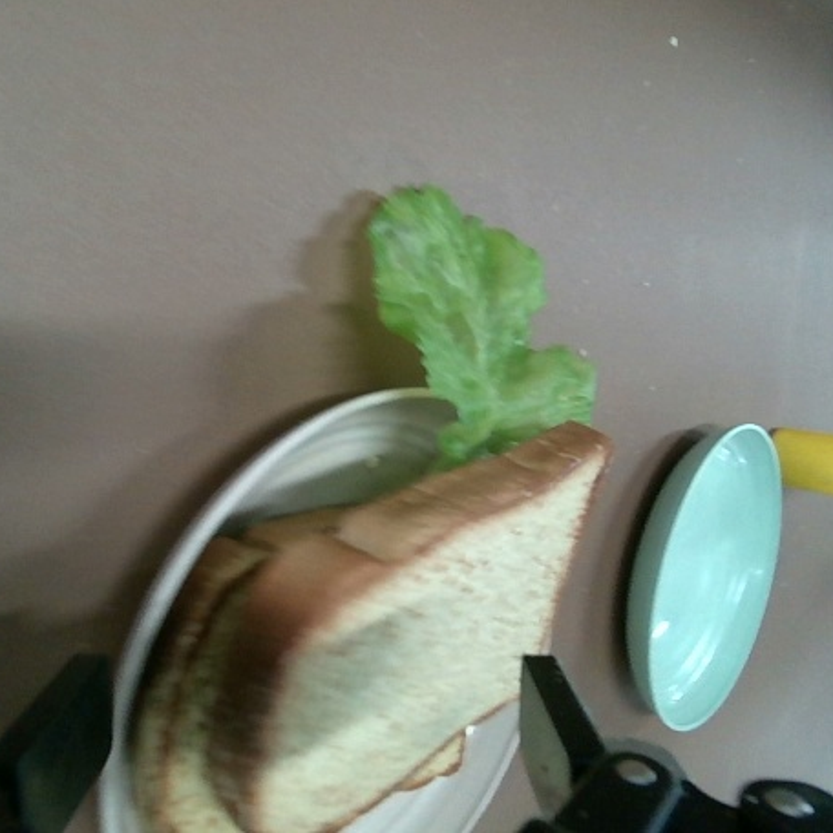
Q: How much up-down offset separates the slice at pixel <349, 676> from the TCP's approach line in the tool frame?
A: down by 0.4 inches
Q: I need to center on the round shallow blue plastic plate at pixel <704, 569>. Shift left or right?
A: right
Q: Report the distance the slice at pixel <349, 676> lies ahead of the fingertips along the gripper's heading.
A: 0.6 inches
Q: How far should the hand move laterally to line up with the slice at pixel <349, 676>?
A: right by 0.3 inches
Q: What's the remaining forward stroke to the round shallow blue plastic plate at pixel <704, 569>?
A: 12.5 inches
